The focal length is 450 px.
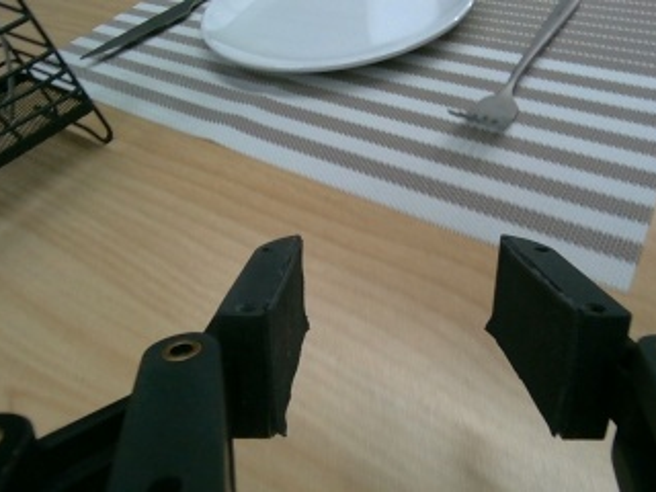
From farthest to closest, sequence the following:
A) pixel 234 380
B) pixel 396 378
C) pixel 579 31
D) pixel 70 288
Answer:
pixel 579 31, pixel 70 288, pixel 396 378, pixel 234 380

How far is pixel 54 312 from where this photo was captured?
0.207 meters

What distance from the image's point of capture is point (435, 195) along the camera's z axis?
207 millimetres

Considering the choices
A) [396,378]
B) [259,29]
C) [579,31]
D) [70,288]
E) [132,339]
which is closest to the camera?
[396,378]

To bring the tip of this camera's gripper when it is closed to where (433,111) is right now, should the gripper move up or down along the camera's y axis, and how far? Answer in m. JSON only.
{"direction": "up", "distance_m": 0.082}

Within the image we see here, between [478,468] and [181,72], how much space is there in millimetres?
312

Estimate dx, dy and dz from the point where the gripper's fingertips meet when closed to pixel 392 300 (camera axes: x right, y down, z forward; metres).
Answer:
(0.009, 0.015, 0.066)

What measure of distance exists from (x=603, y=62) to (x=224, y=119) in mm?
229

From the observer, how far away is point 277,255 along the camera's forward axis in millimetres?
94

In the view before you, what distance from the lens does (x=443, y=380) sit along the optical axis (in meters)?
0.154

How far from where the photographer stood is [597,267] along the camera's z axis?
16.8cm

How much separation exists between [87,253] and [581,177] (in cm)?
23.9

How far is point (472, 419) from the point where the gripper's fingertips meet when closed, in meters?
0.068

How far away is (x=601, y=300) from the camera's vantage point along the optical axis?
0.070 metres

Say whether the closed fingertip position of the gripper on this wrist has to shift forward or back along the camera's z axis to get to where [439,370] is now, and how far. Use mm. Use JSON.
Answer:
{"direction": "forward", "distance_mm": 45}

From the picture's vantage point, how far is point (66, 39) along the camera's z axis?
0.401 m

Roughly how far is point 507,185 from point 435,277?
6.2 cm

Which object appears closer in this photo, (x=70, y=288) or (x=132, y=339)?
(x=132, y=339)

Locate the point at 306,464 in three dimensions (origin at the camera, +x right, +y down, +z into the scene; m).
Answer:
(-0.007, 0.071, 0.146)

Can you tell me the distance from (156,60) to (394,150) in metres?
0.219

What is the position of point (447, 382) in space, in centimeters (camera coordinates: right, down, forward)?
(4.2, 4.8, 15.3)

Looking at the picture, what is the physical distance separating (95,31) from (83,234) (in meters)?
0.259

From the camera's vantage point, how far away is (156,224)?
0.231 metres

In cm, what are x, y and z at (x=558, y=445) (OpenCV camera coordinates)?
(7.2, 6.3, 13.3)

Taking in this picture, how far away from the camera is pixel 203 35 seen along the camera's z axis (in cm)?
31.6

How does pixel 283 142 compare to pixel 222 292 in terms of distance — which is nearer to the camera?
pixel 222 292
